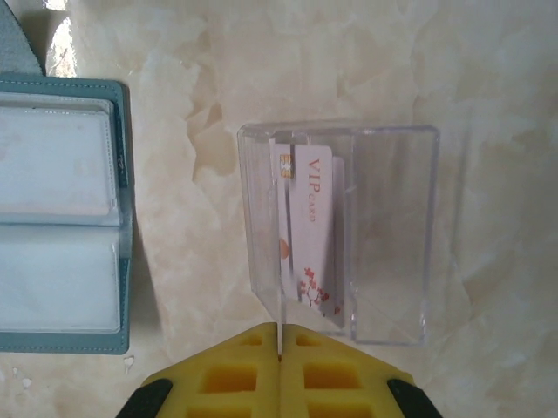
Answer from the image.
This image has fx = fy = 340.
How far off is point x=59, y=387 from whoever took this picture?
about 9.3 in
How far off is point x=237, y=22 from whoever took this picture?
about 6.9 in
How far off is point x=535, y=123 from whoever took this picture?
about 7.7 in
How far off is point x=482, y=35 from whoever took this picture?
about 7.2 in
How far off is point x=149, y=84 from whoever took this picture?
about 7.2 in
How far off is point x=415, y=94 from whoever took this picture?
about 7.5 in
